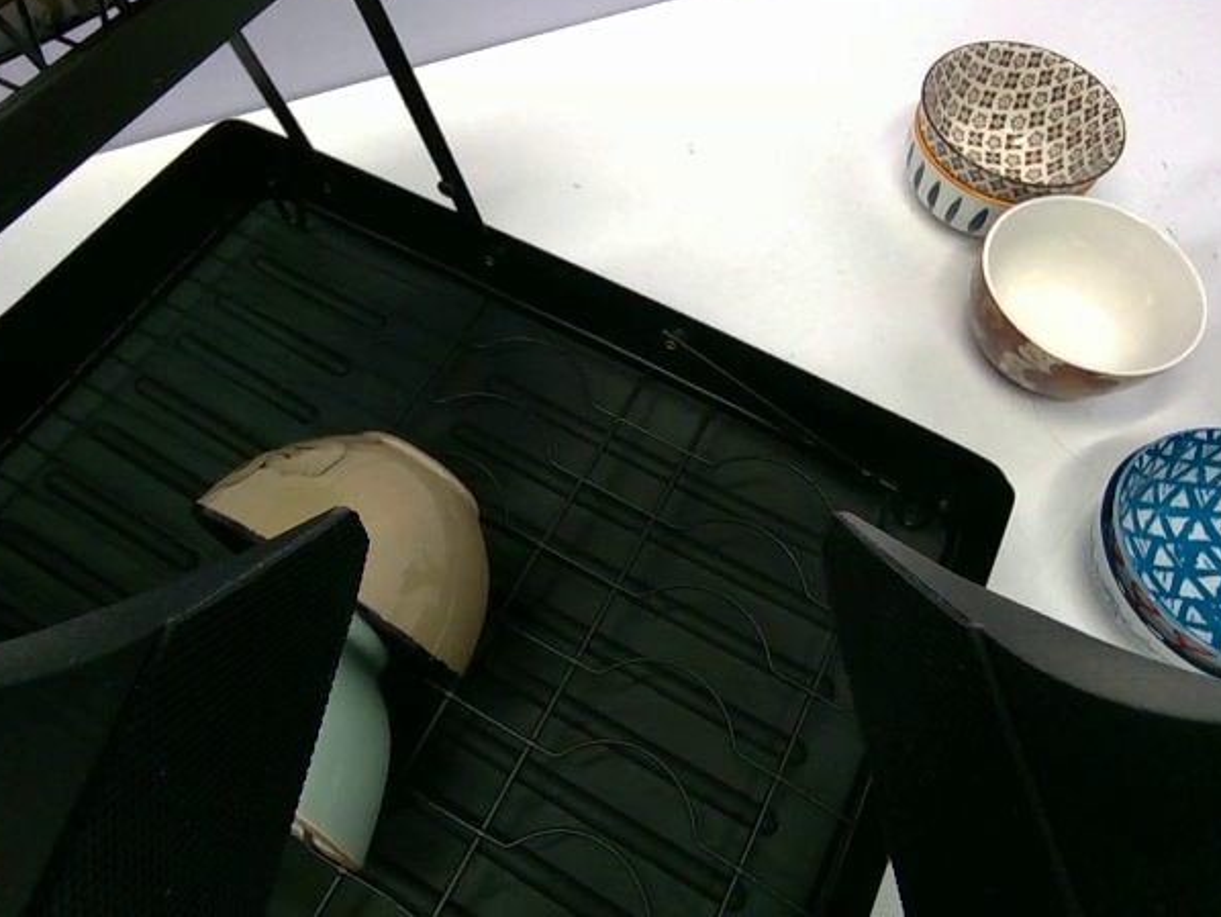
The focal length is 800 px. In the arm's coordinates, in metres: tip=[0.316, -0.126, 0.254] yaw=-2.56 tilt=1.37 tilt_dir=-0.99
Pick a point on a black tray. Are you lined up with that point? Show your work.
Black tray: pixel (646, 744)
Where the gripper would land if lowered straight down: (593, 713)
Offset right in the image ≈ 0.023 m
Offset up in the image ≈ -0.012 m
Image right, in the arm's axes = (cos(yaw), sin(yaw)) = (cos(-2.56), sin(-2.56)) = (-0.836, -0.549)
Image up, in the arm's axes = (-sin(yaw), cos(yaw)) = (0.549, -0.836)
Move = offset right × image right + offset up × image up = 0.023 × (-0.836, -0.549) + (-0.012) × (0.549, -0.836) = (-0.026, -0.003) m
Target = tip + move = (0.316, -0.126) + (-0.026, -0.003) = (0.290, -0.129) m
Length of the move = √((-0.026)² + (-0.003)²) = 0.026 m
Lined up (within 0.02 m)? 0.026 ≥ 0.02, so no
